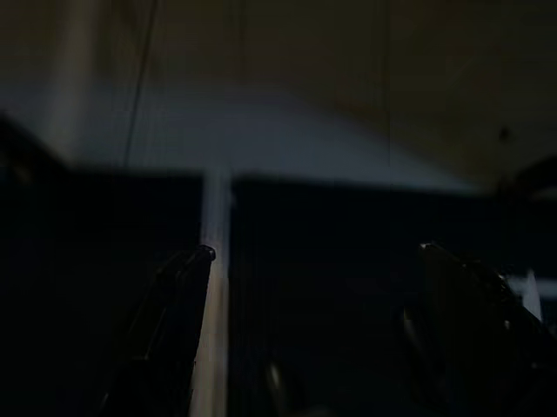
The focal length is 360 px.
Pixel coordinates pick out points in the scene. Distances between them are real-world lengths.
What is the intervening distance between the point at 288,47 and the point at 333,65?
12.0 cm

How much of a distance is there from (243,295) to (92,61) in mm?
655

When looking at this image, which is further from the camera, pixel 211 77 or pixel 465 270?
pixel 211 77

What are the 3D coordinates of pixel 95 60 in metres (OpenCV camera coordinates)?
(-0.443, -0.347, 0.823)

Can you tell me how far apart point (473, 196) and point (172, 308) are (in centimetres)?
86.4

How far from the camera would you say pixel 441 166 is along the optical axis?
817 millimetres

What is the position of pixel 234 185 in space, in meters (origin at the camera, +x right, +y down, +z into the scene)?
(-0.099, -0.044, 0.717)

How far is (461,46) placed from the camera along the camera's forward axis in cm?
88.1

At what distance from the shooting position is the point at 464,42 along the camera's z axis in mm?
884

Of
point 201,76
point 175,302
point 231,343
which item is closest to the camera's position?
point 175,302

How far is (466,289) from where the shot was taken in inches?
3.44

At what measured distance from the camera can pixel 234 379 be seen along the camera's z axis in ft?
1.995

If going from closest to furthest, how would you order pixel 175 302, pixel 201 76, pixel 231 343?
pixel 175 302 → pixel 231 343 → pixel 201 76

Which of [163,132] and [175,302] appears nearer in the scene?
[175,302]

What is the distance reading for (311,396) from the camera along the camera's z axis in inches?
23.99

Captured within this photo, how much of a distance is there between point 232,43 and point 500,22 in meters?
0.694

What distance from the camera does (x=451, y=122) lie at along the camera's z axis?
849mm

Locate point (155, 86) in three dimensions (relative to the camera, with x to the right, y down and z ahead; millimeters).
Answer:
(-292, -277, 802)

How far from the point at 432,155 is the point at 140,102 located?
67.9 centimetres

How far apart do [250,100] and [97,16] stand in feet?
1.432

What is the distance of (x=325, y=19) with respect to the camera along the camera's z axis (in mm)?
886

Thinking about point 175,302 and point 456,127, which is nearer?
point 175,302

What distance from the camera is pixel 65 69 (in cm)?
81.7
